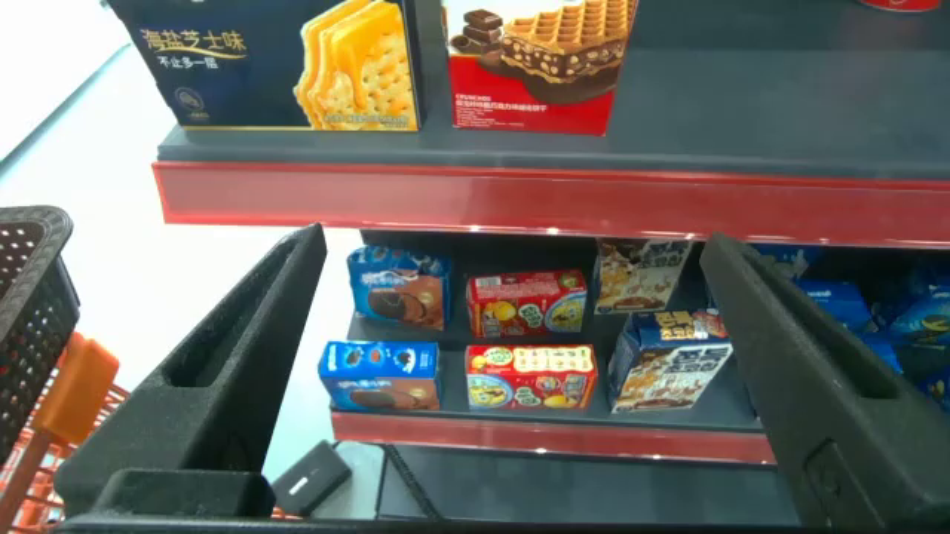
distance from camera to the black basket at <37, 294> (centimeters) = 32
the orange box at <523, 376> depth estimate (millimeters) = 534
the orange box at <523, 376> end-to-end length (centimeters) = 14
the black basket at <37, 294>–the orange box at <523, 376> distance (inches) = 16
